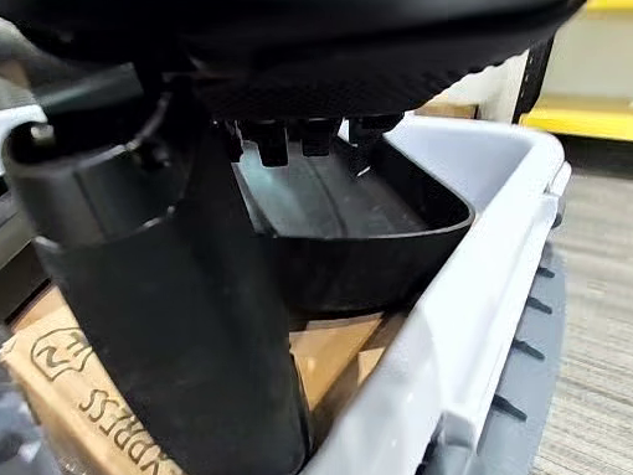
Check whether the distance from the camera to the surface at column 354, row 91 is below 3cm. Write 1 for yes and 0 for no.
0
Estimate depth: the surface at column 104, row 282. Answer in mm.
About 62mm from the camera.
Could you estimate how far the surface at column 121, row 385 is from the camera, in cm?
7.6cm or so.
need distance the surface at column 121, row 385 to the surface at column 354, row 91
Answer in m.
Best guess: 0.076m.
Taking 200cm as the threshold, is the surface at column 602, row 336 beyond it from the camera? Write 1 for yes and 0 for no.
0
